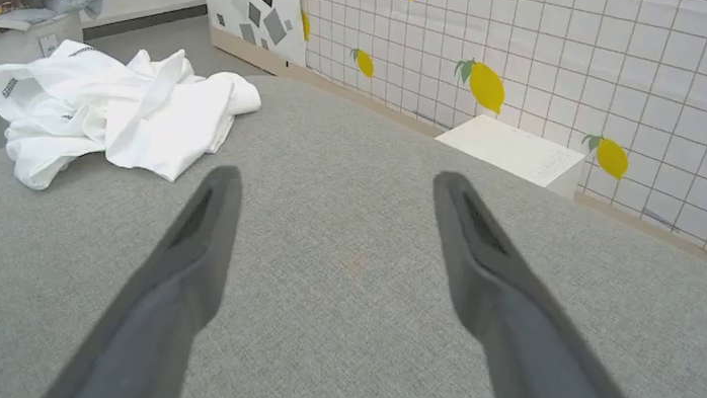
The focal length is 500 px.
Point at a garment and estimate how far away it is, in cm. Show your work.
Location: (82, 102)
Edges: (3, 118), (259, 102)
Span in pixels = √((259 - 3)² + (118 - 102)²) = 256 px
Physical span ≈ 25.6 cm
Distance from the camera = focal length · physical span / span in pixels = 500 · 25.6 / 256 = 50.0 cm
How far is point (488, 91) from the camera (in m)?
0.998
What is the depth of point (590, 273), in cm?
32.8
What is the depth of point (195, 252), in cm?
8.7
